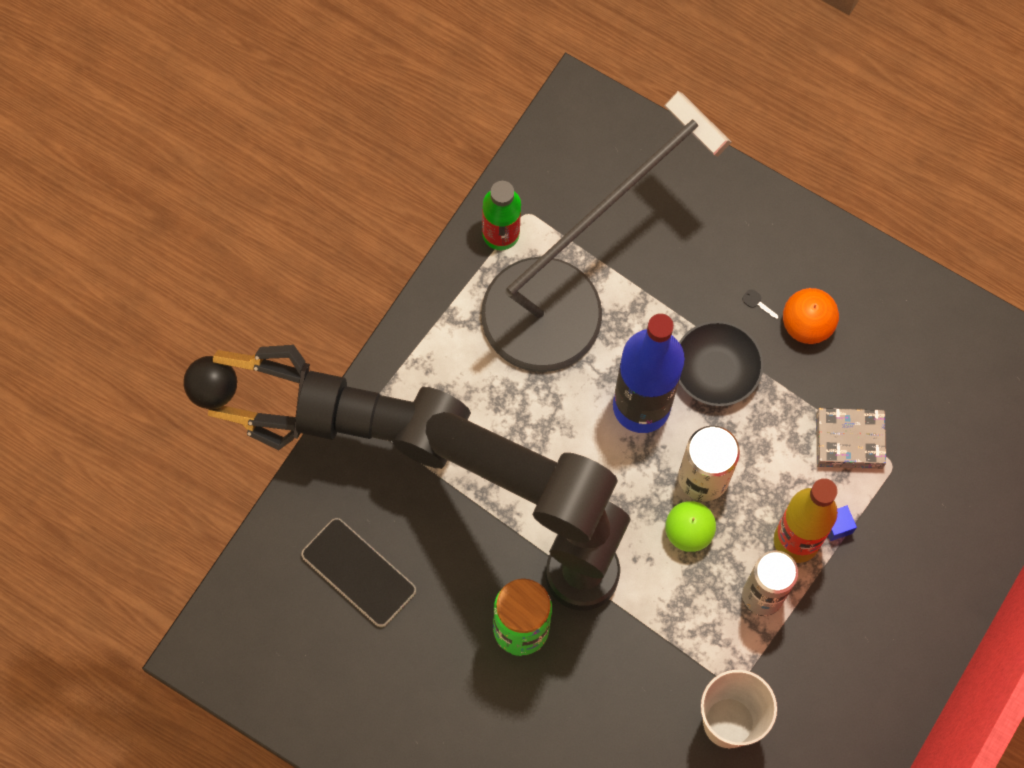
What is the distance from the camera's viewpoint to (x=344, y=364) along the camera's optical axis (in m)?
3.707

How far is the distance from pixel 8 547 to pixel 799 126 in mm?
1555

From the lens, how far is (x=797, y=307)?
9.185 ft

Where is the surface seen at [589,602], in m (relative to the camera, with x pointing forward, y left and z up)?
(2.697, -0.096, -0.272)

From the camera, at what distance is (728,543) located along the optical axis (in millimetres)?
2759

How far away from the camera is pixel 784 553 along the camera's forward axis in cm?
262.0

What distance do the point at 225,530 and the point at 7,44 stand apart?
99.4 centimetres

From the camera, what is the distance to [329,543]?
9.003 ft

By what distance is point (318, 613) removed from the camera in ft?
8.936

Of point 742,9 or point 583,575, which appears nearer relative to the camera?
point 583,575

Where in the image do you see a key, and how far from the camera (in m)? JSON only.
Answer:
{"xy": [755, 301], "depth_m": 2.864}

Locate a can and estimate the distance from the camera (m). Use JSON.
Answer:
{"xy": [708, 463], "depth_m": 2.665}

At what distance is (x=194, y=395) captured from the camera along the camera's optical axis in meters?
2.681

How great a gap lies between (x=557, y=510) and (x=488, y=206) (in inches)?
21.26

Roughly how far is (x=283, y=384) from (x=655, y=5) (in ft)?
3.203

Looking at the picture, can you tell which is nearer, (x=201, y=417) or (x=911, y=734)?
(x=911, y=734)

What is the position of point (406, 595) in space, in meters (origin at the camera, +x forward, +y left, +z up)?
(2.724, 0.132, -0.266)

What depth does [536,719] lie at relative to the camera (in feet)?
8.811

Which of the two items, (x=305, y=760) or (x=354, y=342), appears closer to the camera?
(x=305, y=760)
